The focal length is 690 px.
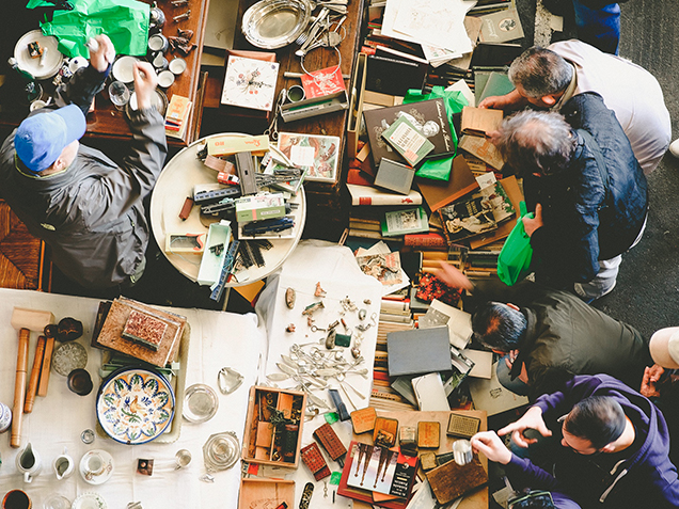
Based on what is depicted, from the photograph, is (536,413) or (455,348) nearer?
(536,413)

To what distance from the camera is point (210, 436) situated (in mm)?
3991

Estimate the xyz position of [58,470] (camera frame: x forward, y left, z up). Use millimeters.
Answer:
(3810, 1496, -1149)

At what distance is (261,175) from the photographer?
4.05 meters

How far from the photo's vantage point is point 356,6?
171 inches

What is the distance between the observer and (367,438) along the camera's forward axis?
424cm

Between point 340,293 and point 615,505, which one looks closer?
point 615,505

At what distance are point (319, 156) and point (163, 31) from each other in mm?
1196

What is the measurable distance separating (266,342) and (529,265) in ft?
5.48

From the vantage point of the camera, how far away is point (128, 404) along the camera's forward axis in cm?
394

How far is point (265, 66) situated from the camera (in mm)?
4291

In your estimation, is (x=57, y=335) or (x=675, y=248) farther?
(x=675, y=248)

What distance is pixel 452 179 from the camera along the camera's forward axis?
14.9ft

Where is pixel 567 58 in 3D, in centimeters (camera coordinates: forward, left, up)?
(390, -130, 113)

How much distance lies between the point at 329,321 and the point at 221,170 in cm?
114

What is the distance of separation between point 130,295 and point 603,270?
3106 millimetres

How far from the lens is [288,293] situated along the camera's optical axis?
436 centimetres

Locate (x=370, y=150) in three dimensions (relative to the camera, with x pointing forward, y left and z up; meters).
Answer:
(4.48, -0.20, 0.67)

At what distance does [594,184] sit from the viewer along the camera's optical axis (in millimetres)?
3521

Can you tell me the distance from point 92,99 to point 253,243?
115cm

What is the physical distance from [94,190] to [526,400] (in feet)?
9.46
